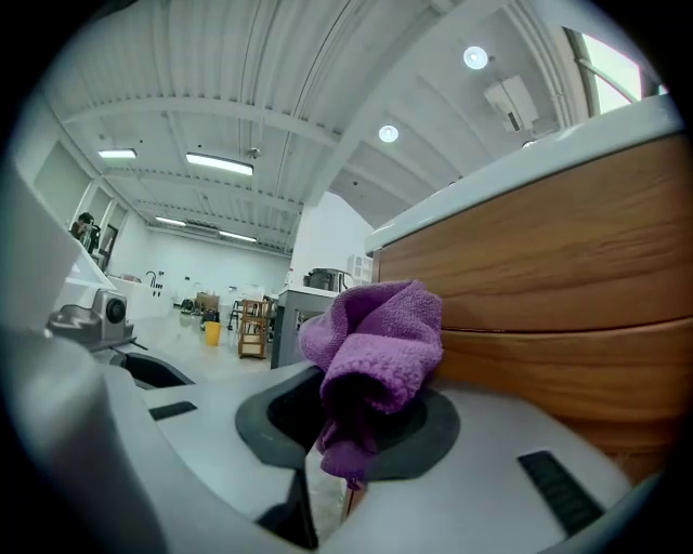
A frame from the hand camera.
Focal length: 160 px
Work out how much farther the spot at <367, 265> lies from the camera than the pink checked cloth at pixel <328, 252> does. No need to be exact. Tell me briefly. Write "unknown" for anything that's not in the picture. unknown
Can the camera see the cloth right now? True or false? true
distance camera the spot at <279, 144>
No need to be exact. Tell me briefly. About 7 ft.
